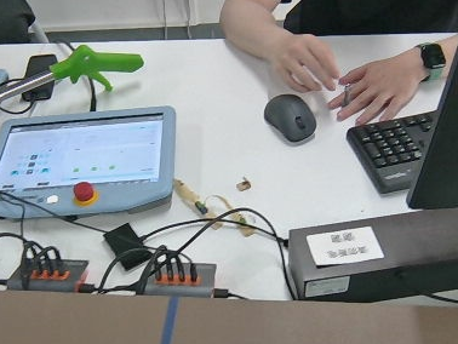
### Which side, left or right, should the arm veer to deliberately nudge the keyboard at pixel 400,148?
right

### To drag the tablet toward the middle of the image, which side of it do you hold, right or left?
right

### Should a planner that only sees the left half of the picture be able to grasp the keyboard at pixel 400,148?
no

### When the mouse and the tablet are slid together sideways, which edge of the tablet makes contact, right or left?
right

